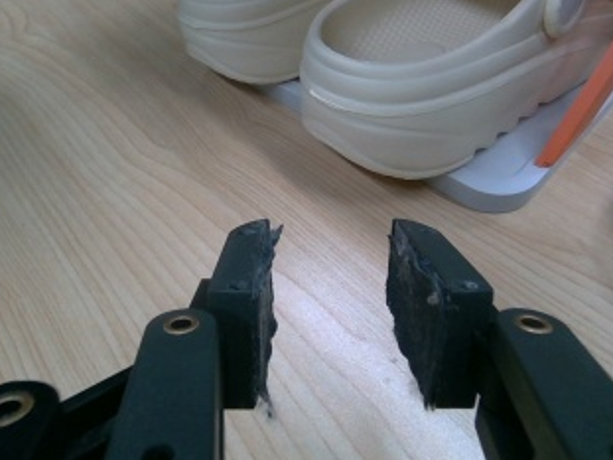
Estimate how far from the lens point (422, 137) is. 17.2 cm
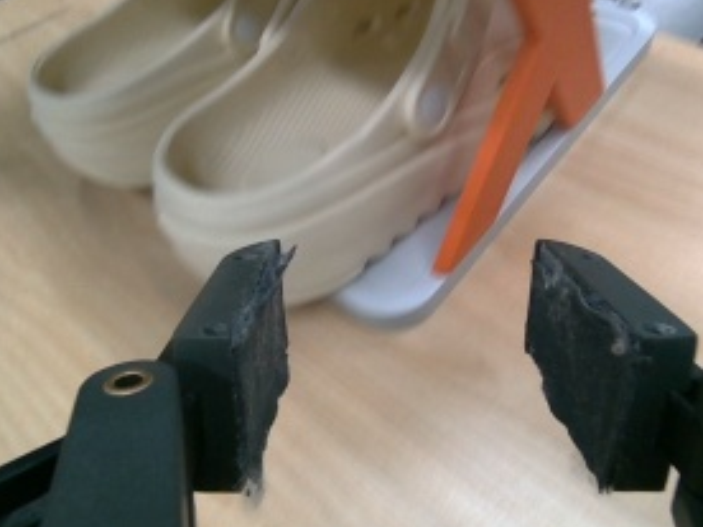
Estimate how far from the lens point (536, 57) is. 18.6 cm
